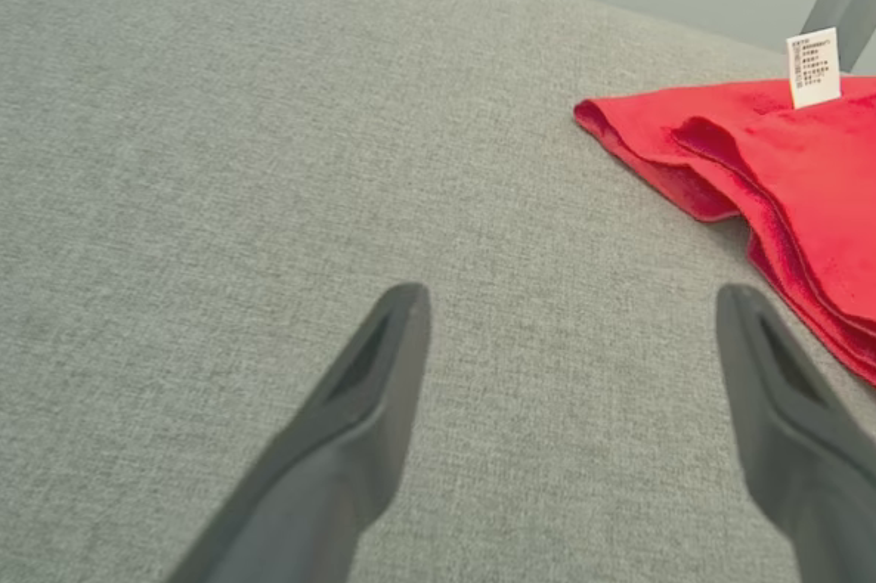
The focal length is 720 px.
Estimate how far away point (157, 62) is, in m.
0.275
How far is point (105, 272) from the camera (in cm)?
20.3
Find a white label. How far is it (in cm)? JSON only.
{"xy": [813, 49], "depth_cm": 31.4}
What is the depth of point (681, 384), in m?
0.221
